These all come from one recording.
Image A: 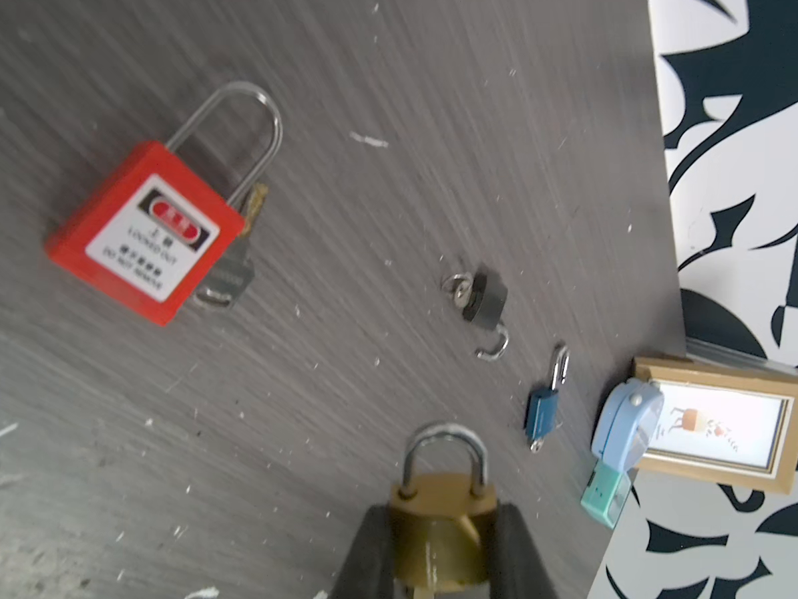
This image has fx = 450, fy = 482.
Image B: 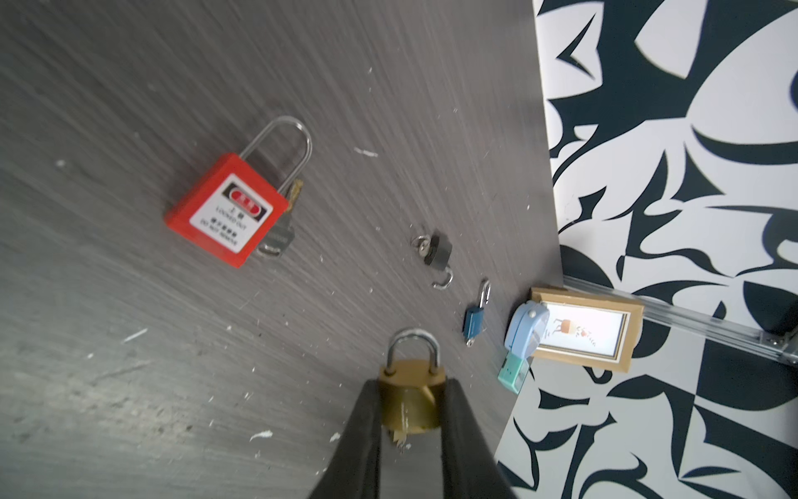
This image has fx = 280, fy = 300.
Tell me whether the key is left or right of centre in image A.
Left
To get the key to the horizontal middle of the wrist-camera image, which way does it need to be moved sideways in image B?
Right
